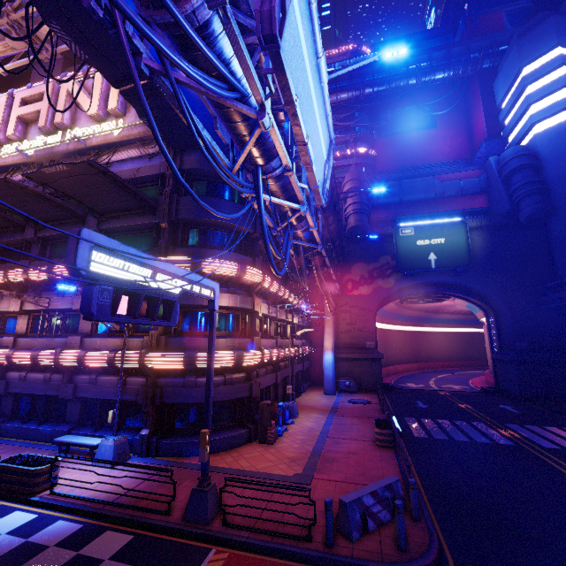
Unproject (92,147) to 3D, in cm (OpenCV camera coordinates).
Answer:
(-1148, -818, 1705)

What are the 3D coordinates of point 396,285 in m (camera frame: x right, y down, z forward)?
(13.01, 0.25, 32.41)

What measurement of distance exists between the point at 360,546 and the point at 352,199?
30.4 meters

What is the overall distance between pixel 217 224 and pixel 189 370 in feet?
25.8

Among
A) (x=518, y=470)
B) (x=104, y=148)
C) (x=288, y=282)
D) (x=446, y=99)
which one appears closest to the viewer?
(x=518, y=470)

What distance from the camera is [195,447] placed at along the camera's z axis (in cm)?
1316

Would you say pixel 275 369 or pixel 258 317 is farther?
pixel 275 369

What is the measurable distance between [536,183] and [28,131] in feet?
139

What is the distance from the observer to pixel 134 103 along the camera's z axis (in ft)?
41.7

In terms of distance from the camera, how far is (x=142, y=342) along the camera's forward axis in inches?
568

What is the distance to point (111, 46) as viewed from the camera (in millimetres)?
10281

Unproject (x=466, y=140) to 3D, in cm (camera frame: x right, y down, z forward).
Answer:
(2849, -2217, 4394)

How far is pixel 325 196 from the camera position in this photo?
1127 centimetres

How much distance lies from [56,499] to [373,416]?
17755mm

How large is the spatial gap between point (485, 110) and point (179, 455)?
52.8 metres

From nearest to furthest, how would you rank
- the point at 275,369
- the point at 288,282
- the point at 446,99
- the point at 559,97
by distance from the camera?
the point at 275,369 < the point at 288,282 < the point at 559,97 < the point at 446,99

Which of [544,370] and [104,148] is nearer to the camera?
[104,148]

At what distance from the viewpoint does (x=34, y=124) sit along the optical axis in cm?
1864

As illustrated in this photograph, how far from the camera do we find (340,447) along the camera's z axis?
14203 mm

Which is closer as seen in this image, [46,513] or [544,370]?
[46,513]

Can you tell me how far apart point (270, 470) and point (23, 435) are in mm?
13902

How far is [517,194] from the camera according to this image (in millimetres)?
28062

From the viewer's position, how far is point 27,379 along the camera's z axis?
52.2 ft
